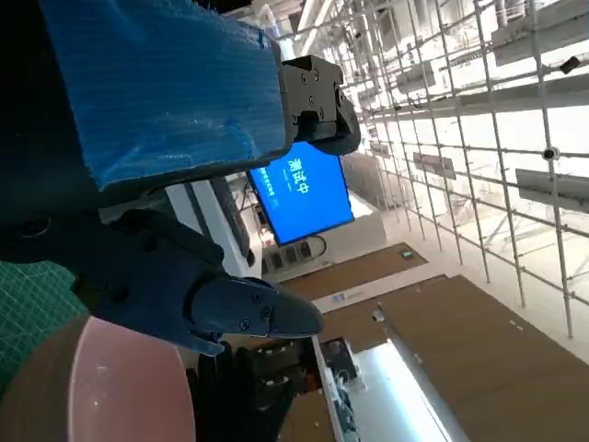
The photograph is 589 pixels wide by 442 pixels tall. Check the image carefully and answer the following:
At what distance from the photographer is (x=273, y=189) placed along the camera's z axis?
139.2cm

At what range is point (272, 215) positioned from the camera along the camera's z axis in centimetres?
143.1

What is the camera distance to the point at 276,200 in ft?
4.62

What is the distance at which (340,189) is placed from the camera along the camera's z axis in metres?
1.42

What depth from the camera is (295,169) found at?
54.12 inches

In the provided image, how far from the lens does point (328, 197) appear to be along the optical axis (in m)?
1.43

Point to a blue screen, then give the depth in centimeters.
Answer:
[303, 189], 140.6 centimeters

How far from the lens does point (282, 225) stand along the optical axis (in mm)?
1449
